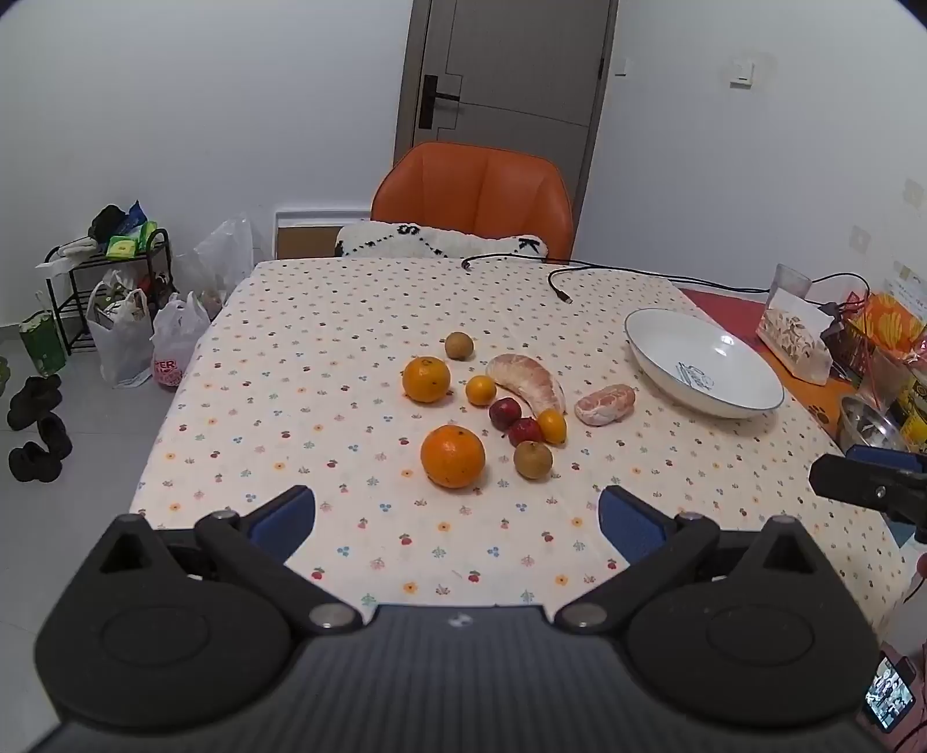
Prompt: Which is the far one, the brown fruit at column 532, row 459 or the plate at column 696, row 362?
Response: plate

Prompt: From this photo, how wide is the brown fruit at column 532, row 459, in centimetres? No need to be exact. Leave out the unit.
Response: 3

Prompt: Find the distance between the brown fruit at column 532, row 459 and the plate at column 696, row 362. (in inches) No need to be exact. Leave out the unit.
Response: 12

